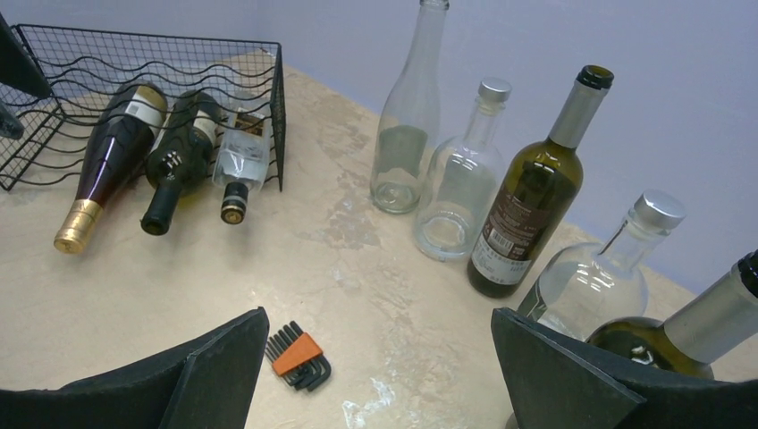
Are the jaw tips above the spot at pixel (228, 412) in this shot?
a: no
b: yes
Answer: b
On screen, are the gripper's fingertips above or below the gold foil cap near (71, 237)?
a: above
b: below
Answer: b
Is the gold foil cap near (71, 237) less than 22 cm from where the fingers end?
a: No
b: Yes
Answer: a
